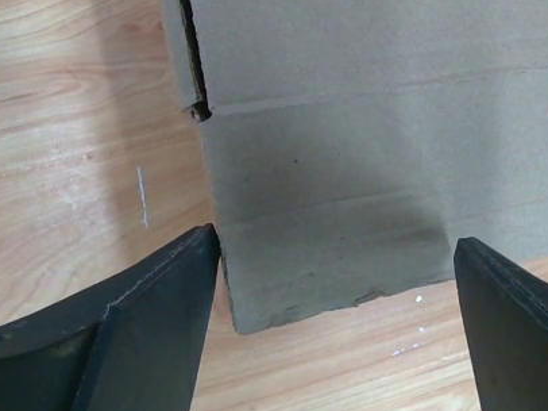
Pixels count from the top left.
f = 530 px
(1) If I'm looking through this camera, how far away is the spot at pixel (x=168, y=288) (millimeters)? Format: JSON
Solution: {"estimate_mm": 112}
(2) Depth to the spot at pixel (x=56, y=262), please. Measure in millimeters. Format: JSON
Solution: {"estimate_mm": 198}
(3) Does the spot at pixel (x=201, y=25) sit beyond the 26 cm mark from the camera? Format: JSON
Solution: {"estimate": false}
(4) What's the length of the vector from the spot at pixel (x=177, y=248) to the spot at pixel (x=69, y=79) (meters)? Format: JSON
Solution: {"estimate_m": 0.092}
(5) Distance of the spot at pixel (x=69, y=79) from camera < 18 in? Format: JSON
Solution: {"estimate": true}
